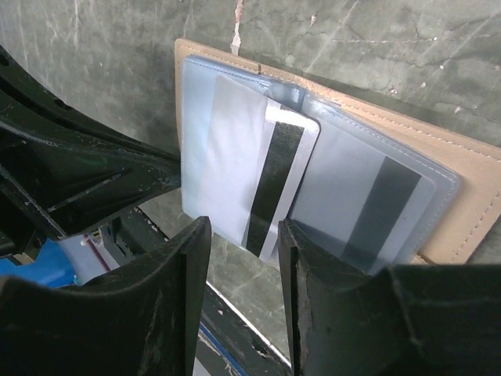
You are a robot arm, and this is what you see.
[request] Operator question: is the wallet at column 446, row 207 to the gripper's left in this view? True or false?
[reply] False
